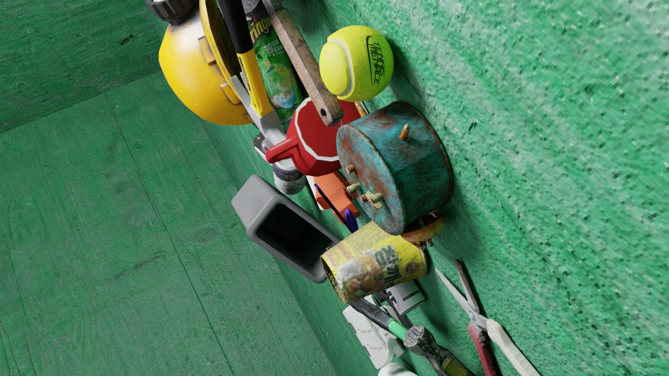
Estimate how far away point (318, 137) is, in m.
0.526
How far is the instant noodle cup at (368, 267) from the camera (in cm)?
59.6
